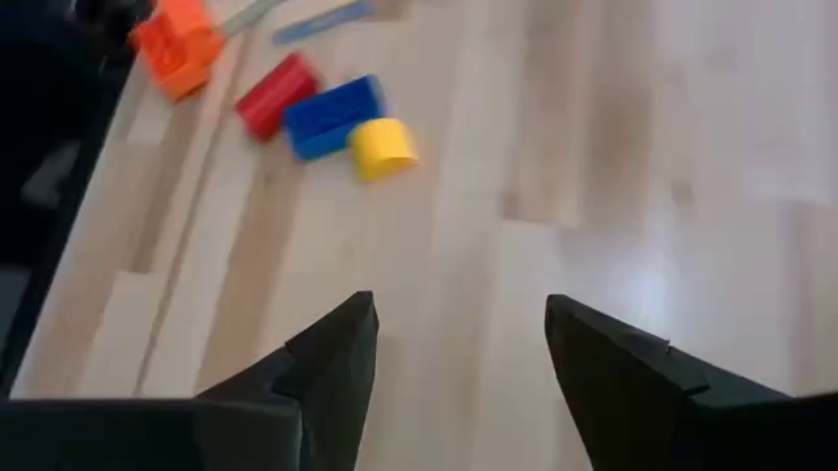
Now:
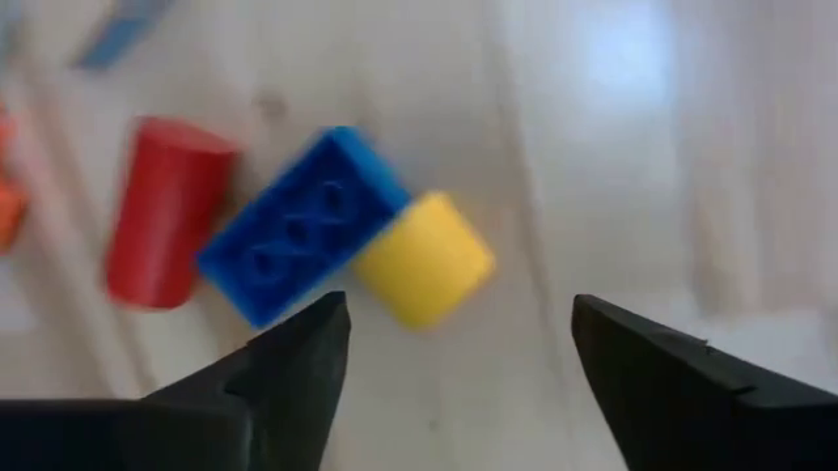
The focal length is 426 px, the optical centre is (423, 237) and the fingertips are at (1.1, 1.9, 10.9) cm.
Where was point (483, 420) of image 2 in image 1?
[377, 253]
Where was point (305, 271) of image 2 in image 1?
[330, 126]
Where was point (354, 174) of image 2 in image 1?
[369, 94]
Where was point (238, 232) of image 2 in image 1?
[309, 105]
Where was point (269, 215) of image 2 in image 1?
[326, 101]
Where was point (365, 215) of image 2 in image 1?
[367, 111]
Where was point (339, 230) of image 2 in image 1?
[353, 114]
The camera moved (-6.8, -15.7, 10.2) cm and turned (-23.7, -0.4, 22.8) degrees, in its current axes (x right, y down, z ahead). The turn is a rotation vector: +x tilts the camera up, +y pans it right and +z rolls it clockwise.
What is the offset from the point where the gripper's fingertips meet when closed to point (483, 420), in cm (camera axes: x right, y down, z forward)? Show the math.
Same point in image 1: (377, 253)
Lens distortion: small
With the camera's turn undone = (377, 253) rotated by (23.7, 0.4, -22.8) degrees = (351, 92)
Disparity in y = 92 - 420 = -328 px
Pixels from centre = 92 - 237 = -145 px
Depth = (focal length * move down - pixels from centre * move ahead) / disparity = (426 * (-15.7) - (-145) * 10.2) / (-328) = (-6688.2 - (-1479)) / (-328) = -5209.2 / (-328) = 15.9 cm
Right of the camera = (x - centre x) * depth / focal length = (483 - 423) * 15.9 / 426 = 2.2 cm
Down from the camera = (y - centre y) * depth / focal length = (420 - 237) * 15.9 / 426 = 6.8 cm
Offset = (right, down, depth) - fingertips = (2.2, 6.8, 15.9) - (1.1, 1.9, 10.9) = (1.1, 4.9, 5.0) cm
Between the fingers? no
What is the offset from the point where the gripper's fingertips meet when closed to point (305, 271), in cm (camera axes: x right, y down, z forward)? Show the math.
Same point in image 1: (330, 126)
Lens distortion: small
With the camera's turn undone = (330, 126) rotated by (23.7, 0.4, -22.8) degrees = (232, -33)
Disparity in y = -33 - 271 = -304 px
Pixels from centre = -33 - 237 = -270 px
Depth = (focal length * move down - pixels from centre * move ahead) / disparity = (426 * (-15.7) - (-270) * 10.2) / (-304) = (-6688.2 - (-2754)) / (-304) = -3934.2 / (-304) = 12.9 cm
Right of the camera = (x - centre x) * depth / focal length = (305 - 423) * 12.9 / 426 = -3.6 cm
Down from the camera = (y - centre y) * depth / focal length = (271 - 237) * 12.9 / 426 = 1.0 cm
Offset = (right, down, depth) - fingertips = (-3.6, 1.0, 12.9) - (1.1, 1.9, 10.9) = (-4.7, -0.9, 2.0) cm
Between the fingers? no
